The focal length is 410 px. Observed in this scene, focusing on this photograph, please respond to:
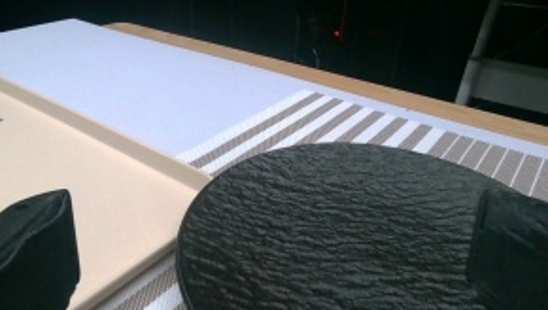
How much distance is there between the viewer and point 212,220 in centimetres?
22.7

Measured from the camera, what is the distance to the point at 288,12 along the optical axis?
5.561 feet

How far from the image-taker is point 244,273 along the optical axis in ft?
0.665

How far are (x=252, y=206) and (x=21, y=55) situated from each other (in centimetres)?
45.3

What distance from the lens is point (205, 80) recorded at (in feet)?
1.553

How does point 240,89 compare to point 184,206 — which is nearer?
point 184,206

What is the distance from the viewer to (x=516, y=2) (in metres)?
1.495

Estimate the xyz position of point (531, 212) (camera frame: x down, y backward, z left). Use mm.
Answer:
(10, -77, -45)

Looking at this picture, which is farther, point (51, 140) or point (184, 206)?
point (51, 140)

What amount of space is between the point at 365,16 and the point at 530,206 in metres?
1.869

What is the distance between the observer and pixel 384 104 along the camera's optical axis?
43.7 cm

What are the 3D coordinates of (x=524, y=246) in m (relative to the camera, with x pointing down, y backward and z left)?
(0.016, -0.075, -0.043)

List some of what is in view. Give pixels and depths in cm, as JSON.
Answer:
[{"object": "plate", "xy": [344, 263], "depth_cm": 21.9}]

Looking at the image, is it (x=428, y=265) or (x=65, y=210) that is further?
(x=428, y=265)

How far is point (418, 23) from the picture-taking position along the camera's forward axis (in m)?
1.698

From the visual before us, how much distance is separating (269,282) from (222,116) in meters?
0.220

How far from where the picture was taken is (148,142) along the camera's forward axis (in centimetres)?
34.0

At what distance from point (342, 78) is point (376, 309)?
38.2 centimetres
